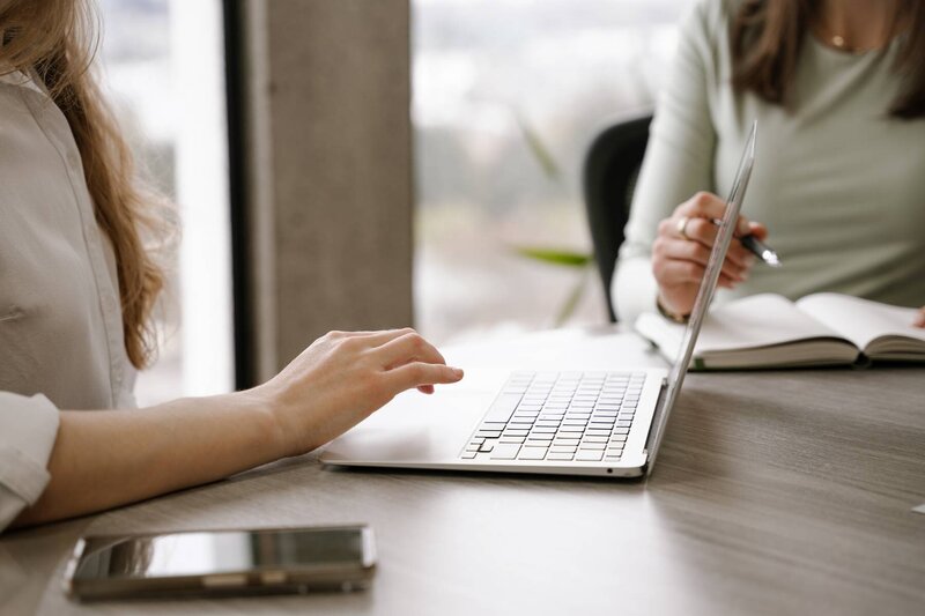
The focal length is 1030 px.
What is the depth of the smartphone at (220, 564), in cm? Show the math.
Opposite edges: (68, 568), (375, 558)
Physical size across the view ≈ 17.0 cm
Size in the image = √((375 - 68)² + (568 - 558)²) = 307 px
Distance = focal length × physical size / size in the image = 1030 × 17.0 / 307 = 57.0 cm
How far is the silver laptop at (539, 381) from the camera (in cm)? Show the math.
Opposite edges: (321, 460), (758, 133)
Physical size across the view ≈ 45.9 cm
Size in the image = √((758 - 321)² + (460 - 133)²) = 546 px
Distance = focal length × physical size / size in the image = 1030 × 45.9 / 546 = 86.6 cm
